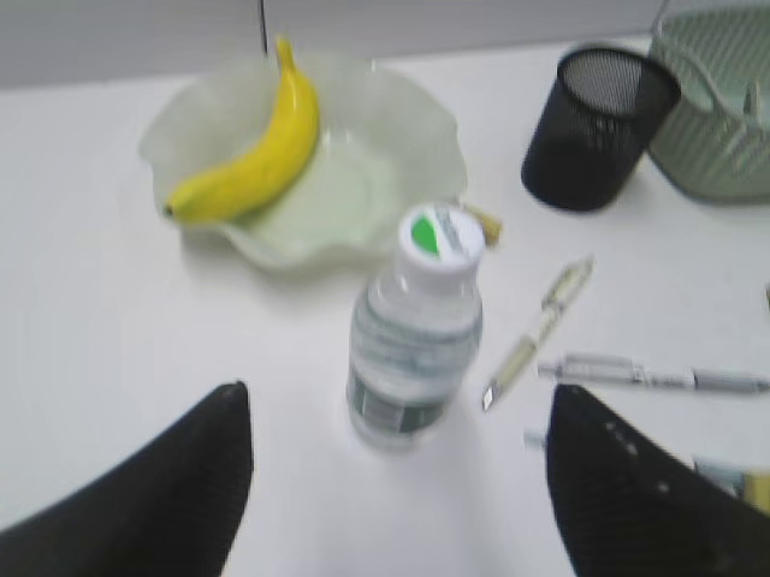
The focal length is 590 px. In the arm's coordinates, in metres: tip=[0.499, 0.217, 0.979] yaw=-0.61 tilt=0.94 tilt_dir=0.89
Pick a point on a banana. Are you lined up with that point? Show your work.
Banana: at (242, 185)
Going straight down, the gripper lands at: (349, 557)
Gap right in the picture ≈ -0.080 m
Gap up in the picture ≈ 0.212 m
Picture right, in the arm's axes = (cos(yaw), sin(yaw)) = (cos(-0.61), sin(-0.61)) = (0.820, -0.573)
Picture up, in the arm's axes = (-sin(yaw), cos(yaw)) = (0.573, 0.820)
Move = gap right · picture right + gap up · picture up = -0.080 · (0.820, -0.573) + 0.212 · (0.573, 0.820) = (0.056, 0.220) m
Goal = tip + move = (0.499, 0.217) + (0.056, 0.220) = (0.555, 0.437) m
Distance to move = √(0.056² + 0.220²) = 0.227 m
Lined up (within 0.02 m)? 0.227 ≥ 0.02, so no
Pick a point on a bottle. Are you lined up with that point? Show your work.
Bottle: at (415, 327)
Going straight down, the gripper lands at: (349, 557)
Gap right in the picture ≈ 0.017 m
Gap up in the picture ≈ 0.065 m
Picture right, in the arm's axes = (cos(yaw), sin(yaw)) = (cos(-0.61), sin(-0.61)) = (0.820, -0.573)
Picture up, in the arm's axes = (-sin(yaw), cos(yaw)) = (0.573, 0.820)
Move = gap right · picture right + gap up · picture up = 0.017 · (0.820, -0.573) + 0.065 · (0.573, 0.820) = (0.051, 0.044) m
Goal = tip + move = (0.499, 0.217) + (0.051, 0.044) = (0.550, 0.261) m
Distance to move = √(0.051² + 0.044²) = 0.067 m
Lined up (within 0.02 m)? 0.067 ≥ 0.02, so no
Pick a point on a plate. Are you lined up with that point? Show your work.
Plate: at (389, 156)
Going straight down, the gripper lands at: (349, 557)
Gap right in the picture ≈ 0.019 m
Gap up in the picture ≈ 0.283 m
Picture right, in the arm's axes = (cos(yaw), sin(yaw)) = (cos(-0.61), sin(-0.61)) = (0.820, -0.573)
Picture up, in the arm's axes = (-sin(yaw), cos(yaw)) = (0.573, 0.820)
Move = gap right · picture right + gap up · picture up = 0.019 · (0.820, -0.573) + 0.283 · (0.573, 0.820) = (0.178, 0.221) m
Goal = tip + move = (0.499, 0.217) + (0.178, 0.221) = (0.677, 0.438) m
Distance to move = √(0.178² + 0.221²) = 0.284 m
Lined up (within 0.02 m)? 0.284 ≥ 0.02, so no
